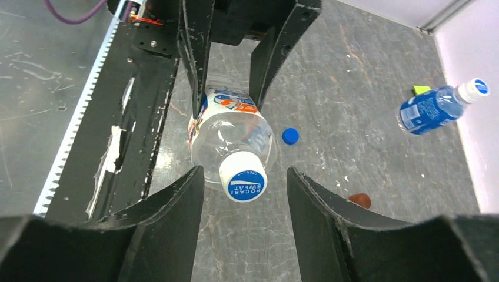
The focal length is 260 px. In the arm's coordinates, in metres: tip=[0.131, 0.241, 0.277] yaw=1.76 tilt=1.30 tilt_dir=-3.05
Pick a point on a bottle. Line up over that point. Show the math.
Bottle: pixel (435, 108)
Going straight down, the gripper lands at: (240, 174)
Gap right in the image ≈ 0.345 m
Gap up in the image ≈ 0.160 m
Image right, in the arm's axes = (cos(yaw), sin(yaw)) = (cos(1.76), sin(1.76)) = (-0.188, 0.982)
Image up, in the arm's axes = (-sin(yaw), cos(yaw)) = (-0.982, -0.188)
Move = gap right × image right + gap up × image up = 0.345 × (-0.188, 0.982) + 0.160 × (-0.982, -0.188) = (-0.222, 0.309) m
Target = tip + move = (0.131, 0.241) + (-0.222, 0.309) = (-0.091, 0.550) m
Distance to move = √((-0.222)² + 0.309²) = 0.380 m
Already lined up (within 0.02 m)? 0.380 ≥ 0.02, so no
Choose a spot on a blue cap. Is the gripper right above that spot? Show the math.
Blue cap: pixel (290, 134)
Going straight down, the gripper lands at: (240, 174)
Gap right in the image ≈ 0.165 m
Gap up in the image ≈ 0.153 m
Image right, in the arm's axes = (cos(yaw), sin(yaw)) = (cos(1.76), sin(1.76)) = (-0.188, 0.982)
Image up, in the arm's axes = (-sin(yaw), cos(yaw)) = (-0.982, -0.188)
Move = gap right × image right + gap up × image up = 0.165 × (-0.188, 0.982) + 0.153 × (-0.982, -0.188) = (-0.181, 0.133) m
Target = tip + move = (0.131, 0.241) + (-0.181, 0.133) = (-0.050, 0.374) m
Distance to move = √((-0.181)² + 0.133²) = 0.225 m
Lined up (within 0.02 m)? 0.225 ≥ 0.02, so no
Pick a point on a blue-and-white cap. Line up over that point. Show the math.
Blue-and-white cap: pixel (472, 90)
Going straight down, the gripper lands at: (240, 174)
Gap right in the image ≈ 0.356 m
Gap up in the image ≈ 0.164 m
Image right, in the arm's axes = (cos(yaw), sin(yaw)) = (cos(1.76), sin(1.76)) = (-0.188, 0.982)
Image up, in the arm's axes = (-sin(yaw), cos(yaw)) = (-0.982, -0.188)
Move = gap right × image right + gap up × image up = 0.356 × (-0.188, 0.982) + 0.164 × (-0.982, -0.188) = (-0.228, 0.319) m
Target = tip + move = (0.131, 0.241) + (-0.228, 0.319) = (-0.097, 0.560) m
Distance to move = √((-0.228)² + 0.319²) = 0.392 m
Already lined up (within 0.02 m)? 0.392 ≥ 0.02, so no
